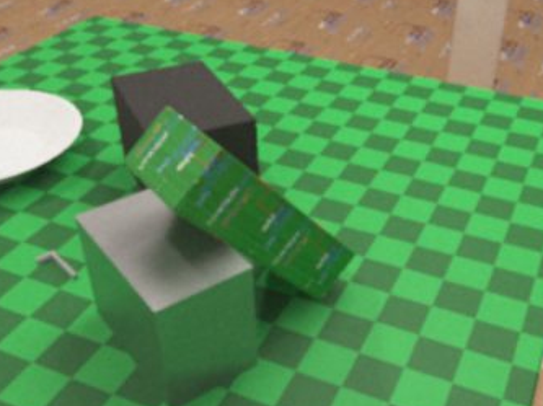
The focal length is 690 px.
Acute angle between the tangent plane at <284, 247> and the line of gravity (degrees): 0°
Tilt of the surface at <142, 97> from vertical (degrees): 90°
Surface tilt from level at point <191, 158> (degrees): 40°
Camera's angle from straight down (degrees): 55°
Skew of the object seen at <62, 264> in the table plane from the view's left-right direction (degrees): 49°
